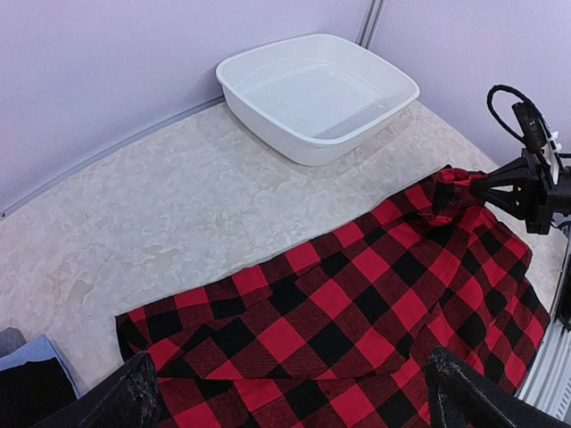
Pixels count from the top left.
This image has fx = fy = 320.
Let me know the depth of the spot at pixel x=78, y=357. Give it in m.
Approx. 0.284 m

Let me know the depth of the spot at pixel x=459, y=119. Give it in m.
Approx. 0.699 m

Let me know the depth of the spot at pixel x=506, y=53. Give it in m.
Approx. 0.513 m

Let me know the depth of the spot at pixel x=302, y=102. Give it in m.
Approx. 0.590 m

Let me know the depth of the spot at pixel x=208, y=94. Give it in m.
Approx. 0.562 m

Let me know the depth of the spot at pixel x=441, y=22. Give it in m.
Approx. 0.590 m

